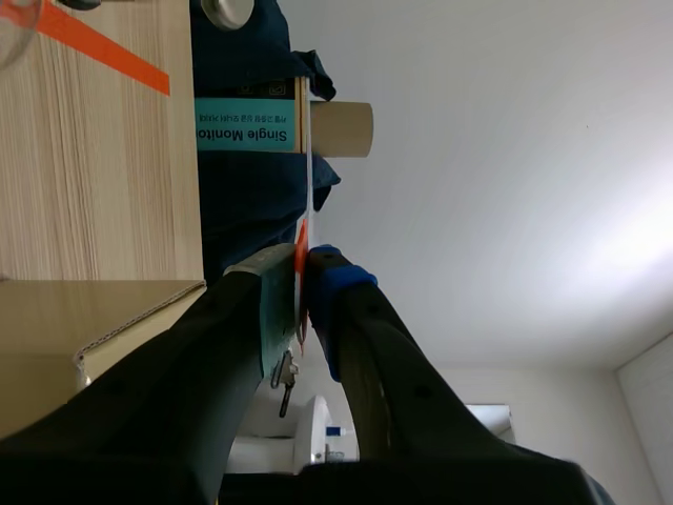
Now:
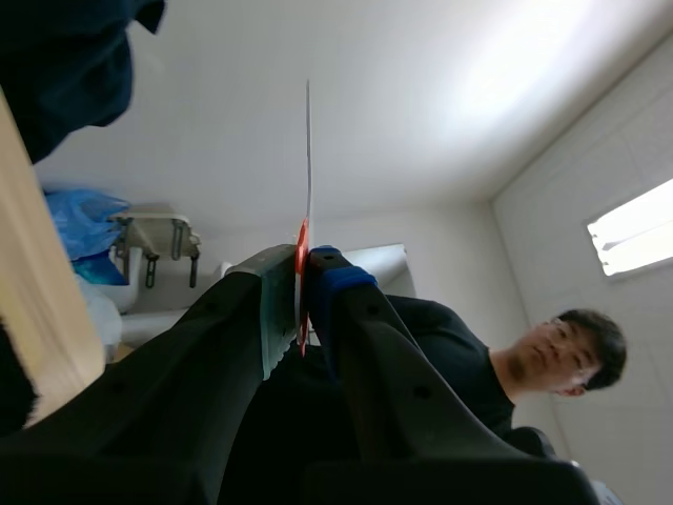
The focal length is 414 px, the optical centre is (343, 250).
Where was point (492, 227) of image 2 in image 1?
[619, 402]
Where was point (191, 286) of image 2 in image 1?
[281, 416]
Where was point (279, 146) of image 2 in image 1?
[391, 292]
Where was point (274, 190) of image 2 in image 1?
hidden
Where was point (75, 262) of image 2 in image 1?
hidden
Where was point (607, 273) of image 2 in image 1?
out of view
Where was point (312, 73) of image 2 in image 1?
[434, 232]
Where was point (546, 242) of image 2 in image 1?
out of view
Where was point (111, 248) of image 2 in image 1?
hidden
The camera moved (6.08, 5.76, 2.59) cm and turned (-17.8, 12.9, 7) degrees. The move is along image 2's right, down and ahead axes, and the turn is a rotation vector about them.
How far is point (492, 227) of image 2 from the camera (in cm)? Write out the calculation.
In image 1: (619, 402)
Lens distortion: small
Corrected for the turn = (619, 402) rotated by (17.8, -12.9, -7) degrees = (497, 234)
Disparity in y = 234 - 227 = 7 px, too small to triangulate
Estimated depth ~ 268.3 cm
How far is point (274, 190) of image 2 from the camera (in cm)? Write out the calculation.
In image 1: hidden, so can't triangulate
Estimated depth ~ 206.7 cm
